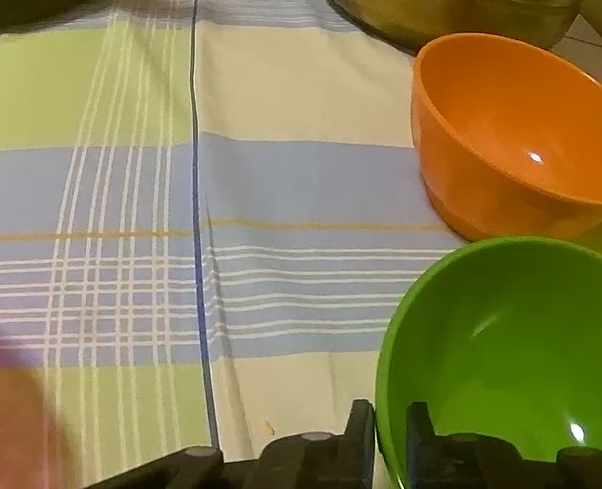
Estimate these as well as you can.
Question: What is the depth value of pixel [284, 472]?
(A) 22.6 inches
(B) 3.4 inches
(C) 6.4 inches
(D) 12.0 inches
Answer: B

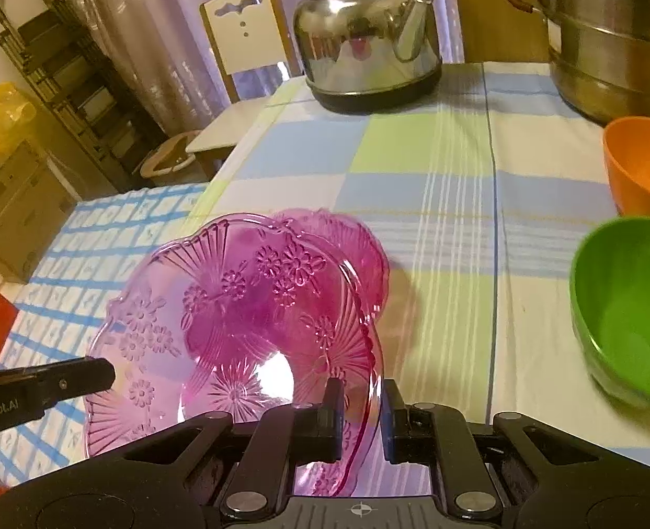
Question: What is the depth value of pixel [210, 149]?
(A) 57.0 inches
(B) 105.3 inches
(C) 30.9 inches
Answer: A

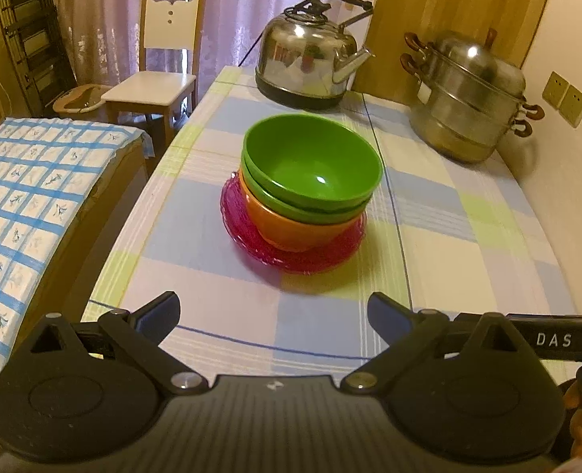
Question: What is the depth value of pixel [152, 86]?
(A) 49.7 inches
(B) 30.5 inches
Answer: A

